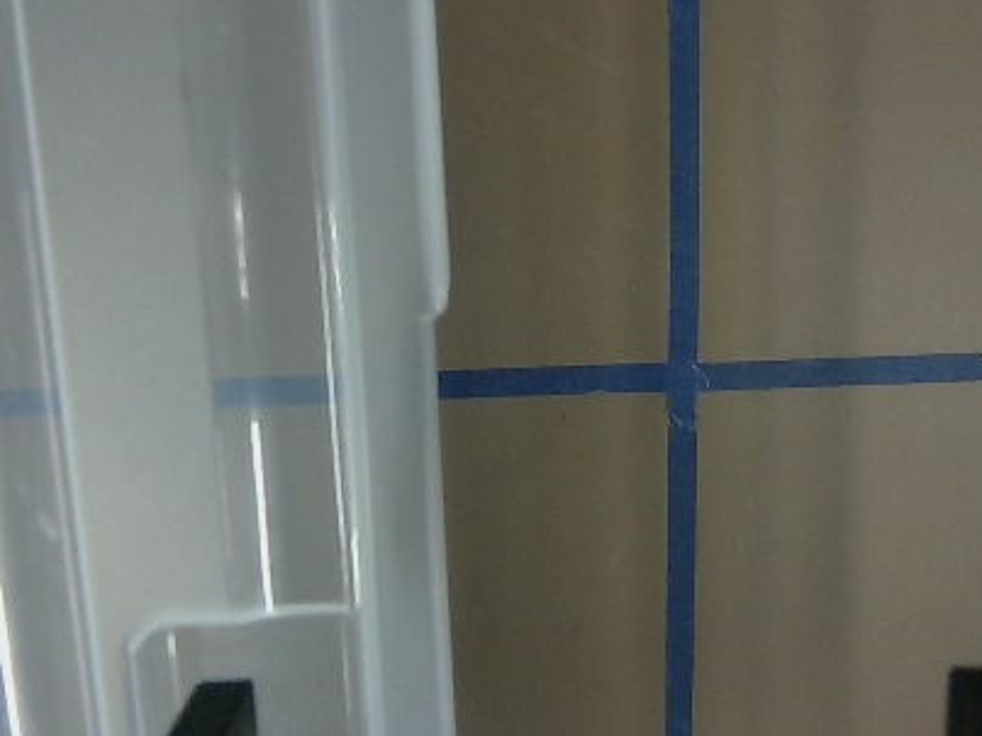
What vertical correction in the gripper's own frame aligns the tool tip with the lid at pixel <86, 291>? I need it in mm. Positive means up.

+35

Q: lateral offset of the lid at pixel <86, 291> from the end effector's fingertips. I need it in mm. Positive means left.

+149

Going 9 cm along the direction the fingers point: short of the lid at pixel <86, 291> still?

Yep

